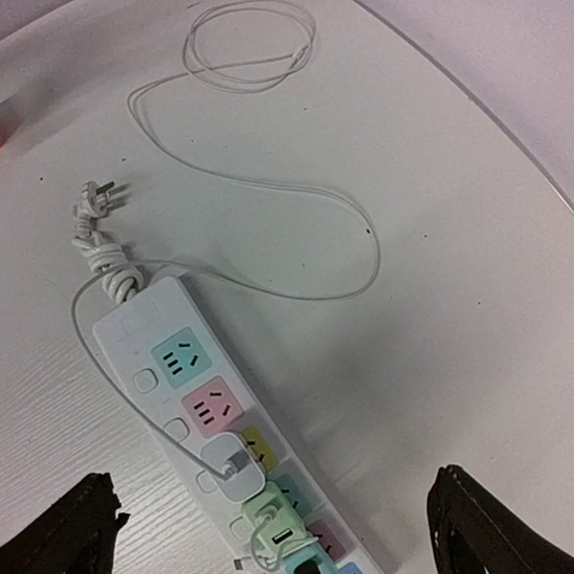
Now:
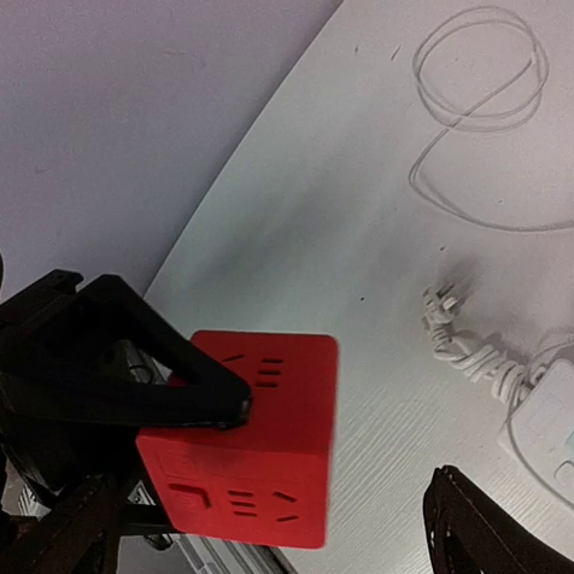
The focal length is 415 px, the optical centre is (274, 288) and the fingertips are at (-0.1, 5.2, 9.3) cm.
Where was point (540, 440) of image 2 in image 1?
[129, 340]
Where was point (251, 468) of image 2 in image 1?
out of view
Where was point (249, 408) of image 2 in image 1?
out of view
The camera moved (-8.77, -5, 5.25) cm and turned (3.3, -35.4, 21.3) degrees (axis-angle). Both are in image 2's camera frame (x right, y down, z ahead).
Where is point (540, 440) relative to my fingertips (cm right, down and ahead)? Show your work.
In image 1: (129, 340)
Lens distortion: too large to triangulate
Depth by eye ≈ 23.7 cm
Right of the camera ≈ 18.7 cm
Down from the camera ≈ 10.7 cm
From the fingertips = (right, down, depth) - fingertips = (18.7, 10.7, 23.7) - (-0.1, 5.2, 9.3) = (18.8, 5.5, 14.4) cm
Between the fingers? no
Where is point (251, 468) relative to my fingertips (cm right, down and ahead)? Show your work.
In image 1: out of view, so can't triangulate
Depth by eye ≈ 11.2 cm
Right of the camera ≈ -0.7 cm
Down from the camera ≈ 5.2 cm
From the fingertips = (right, down, depth) - fingertips = (-0.7, 5.2, 11.2) - (-0.1, 5.2, 9.3) = (-0.6, 0.0, 1.9) cm
Between the fingers? no
